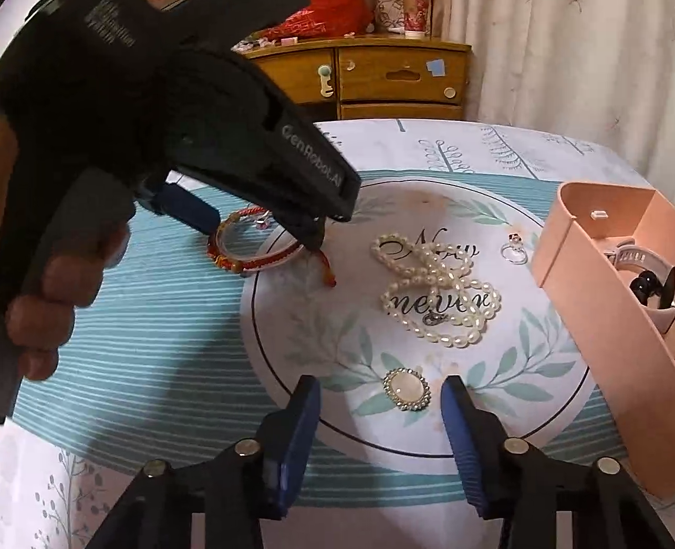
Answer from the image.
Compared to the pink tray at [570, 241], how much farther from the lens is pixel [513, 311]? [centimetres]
2cm
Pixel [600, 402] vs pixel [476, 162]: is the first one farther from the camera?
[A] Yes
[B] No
[B]
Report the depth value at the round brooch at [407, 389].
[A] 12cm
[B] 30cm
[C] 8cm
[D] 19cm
[A]
